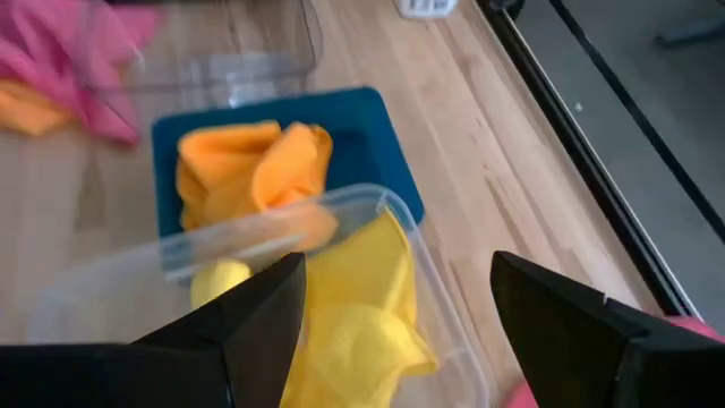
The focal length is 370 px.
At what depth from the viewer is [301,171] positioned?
400 millimetres

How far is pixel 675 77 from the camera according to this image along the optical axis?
6.314 feet

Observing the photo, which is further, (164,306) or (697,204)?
(697,204)

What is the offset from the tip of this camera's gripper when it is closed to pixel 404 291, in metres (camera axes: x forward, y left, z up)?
(0.159, -0.017, -0.044)

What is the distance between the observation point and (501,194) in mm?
478

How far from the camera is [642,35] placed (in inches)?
80.04

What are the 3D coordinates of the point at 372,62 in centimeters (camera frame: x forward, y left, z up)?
(55.0, -0.8, 21.2)

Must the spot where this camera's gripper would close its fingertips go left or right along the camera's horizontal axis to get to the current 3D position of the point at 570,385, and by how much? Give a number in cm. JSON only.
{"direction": "right", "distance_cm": 3.0}

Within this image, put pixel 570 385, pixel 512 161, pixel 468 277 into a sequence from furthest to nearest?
pixel 512 161 > pixel 468 277 > pixel 570 385

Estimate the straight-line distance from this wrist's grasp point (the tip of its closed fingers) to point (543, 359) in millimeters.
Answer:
43

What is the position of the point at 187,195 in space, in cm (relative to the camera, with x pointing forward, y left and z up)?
(36.9, 18.0, 1.0)

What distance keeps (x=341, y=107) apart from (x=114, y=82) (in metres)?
0.301

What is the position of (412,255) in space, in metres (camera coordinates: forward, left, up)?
(0.274, -0.034, -0.037)

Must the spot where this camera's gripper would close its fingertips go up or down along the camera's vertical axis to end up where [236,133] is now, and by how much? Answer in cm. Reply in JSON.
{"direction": "up", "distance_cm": 9.2}

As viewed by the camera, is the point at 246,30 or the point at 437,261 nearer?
the point at 437,261

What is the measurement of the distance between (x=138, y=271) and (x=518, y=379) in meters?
0.400

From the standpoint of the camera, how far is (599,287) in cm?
44.1

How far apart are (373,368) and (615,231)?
1.339 ft

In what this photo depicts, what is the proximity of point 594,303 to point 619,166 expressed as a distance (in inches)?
75.07

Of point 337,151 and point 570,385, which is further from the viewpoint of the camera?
point 337,151

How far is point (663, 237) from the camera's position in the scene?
150.3 cm

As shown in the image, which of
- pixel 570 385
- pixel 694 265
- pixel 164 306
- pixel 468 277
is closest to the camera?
pixel 570 385

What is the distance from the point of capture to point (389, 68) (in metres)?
0.549

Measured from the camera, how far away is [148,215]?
41.2 cm

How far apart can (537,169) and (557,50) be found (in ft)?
5.758

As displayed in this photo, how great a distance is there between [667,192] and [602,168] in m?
1.495

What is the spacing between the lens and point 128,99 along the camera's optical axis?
0.472 meters
